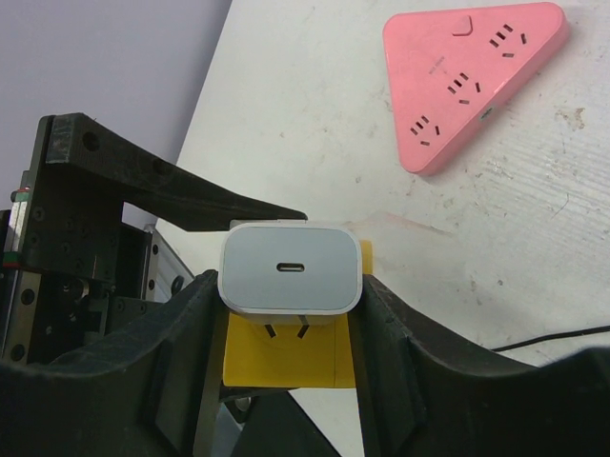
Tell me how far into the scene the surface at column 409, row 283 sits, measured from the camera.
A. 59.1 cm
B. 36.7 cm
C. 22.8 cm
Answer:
B.
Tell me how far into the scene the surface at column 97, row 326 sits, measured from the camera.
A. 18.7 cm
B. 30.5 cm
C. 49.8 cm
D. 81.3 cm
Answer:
A.
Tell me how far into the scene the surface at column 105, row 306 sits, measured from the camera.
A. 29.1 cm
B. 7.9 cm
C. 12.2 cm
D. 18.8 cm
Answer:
D.
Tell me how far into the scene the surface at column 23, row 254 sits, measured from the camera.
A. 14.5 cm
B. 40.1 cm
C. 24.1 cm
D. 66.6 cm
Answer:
A.
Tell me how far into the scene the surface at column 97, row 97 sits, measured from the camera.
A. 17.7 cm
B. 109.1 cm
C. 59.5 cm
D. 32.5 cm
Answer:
C.
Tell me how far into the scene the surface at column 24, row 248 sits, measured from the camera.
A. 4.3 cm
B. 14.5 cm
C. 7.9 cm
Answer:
B.
